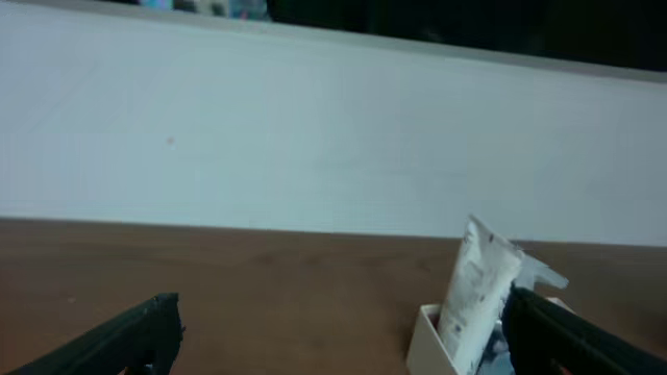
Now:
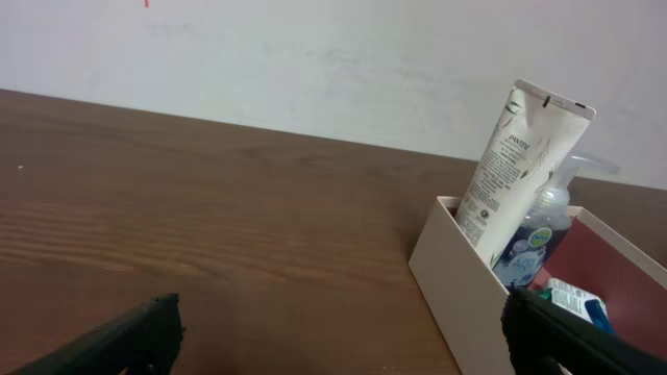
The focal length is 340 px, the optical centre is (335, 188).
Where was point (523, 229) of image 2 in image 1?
[498, 334]
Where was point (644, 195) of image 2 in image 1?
[642, 255]
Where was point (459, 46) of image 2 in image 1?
[437, 145]
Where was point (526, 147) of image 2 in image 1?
[481, 274]
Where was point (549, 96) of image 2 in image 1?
[492, 234]
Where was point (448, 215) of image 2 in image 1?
[430, 326]
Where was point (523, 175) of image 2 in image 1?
[481, 299]
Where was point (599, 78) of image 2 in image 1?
[571, 156]
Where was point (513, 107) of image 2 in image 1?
[469, 237]
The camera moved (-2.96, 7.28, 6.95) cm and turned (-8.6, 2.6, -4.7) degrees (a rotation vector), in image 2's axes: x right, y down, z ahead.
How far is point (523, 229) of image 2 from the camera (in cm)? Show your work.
Same point in image 1: (498, 334)
Lens distortion: small
Without the rotation = (498, 334) rotated by (8.6, -2.6, 4.7) degrees = (462, 286)
Shift in x = 462 - 523 = -61 px
Pixels from centre = 462 - 335 = 127 px
Depth = (focal length · move right - pixels from centre · move ahead) / shift = (340 · (-2.96) - 127 · 6.95) / (-61) = (-1006.4 - 882.65) / (-61) = -1889.05 / (-61) = 31.0 cm
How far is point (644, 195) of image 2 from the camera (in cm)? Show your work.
Same point in image 1: (642, 255)
Lens distortion: small
Without the rotation = (642, 255) rotated by (8.6, -2.6, 4.7) degrees = (605, 224)
Shift in x = 605 - 644 = -39 px
Pixels from centre = 605 - 335 = 270 px
Depth = (focal length · move right - pixels from centre · move ahead) / shift = (340 · (-2.96) - 270 · 6.95) / (-39) = (-1006.4 - 1876.5) / (-39) = -2882.9 / (-39) = 73.9 cm
